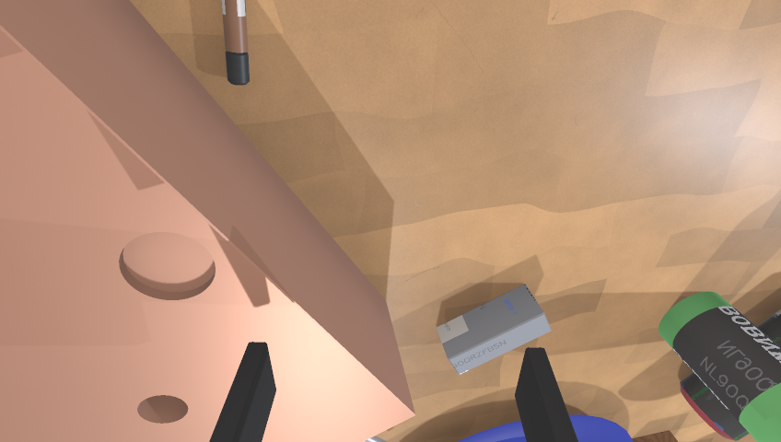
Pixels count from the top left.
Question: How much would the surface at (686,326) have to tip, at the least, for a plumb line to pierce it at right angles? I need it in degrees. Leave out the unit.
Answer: 89

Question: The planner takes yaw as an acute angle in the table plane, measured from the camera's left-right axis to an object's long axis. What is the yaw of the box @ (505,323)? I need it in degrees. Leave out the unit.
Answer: 27

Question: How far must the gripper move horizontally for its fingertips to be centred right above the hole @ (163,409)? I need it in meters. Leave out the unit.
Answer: 0.09

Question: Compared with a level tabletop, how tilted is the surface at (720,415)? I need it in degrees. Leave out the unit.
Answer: 54

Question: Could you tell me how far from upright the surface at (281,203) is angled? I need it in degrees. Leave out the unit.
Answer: 0

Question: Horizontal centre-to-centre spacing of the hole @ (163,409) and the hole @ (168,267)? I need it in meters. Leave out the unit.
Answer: 0.07

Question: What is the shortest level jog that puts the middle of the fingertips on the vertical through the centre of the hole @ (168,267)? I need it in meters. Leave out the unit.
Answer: 0.07

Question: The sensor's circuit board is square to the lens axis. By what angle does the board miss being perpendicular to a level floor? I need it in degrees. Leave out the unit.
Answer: 54

